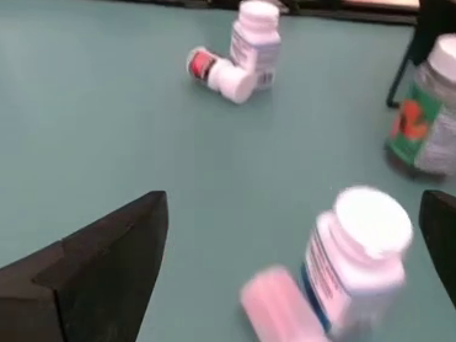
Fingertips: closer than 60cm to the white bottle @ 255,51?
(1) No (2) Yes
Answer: 2
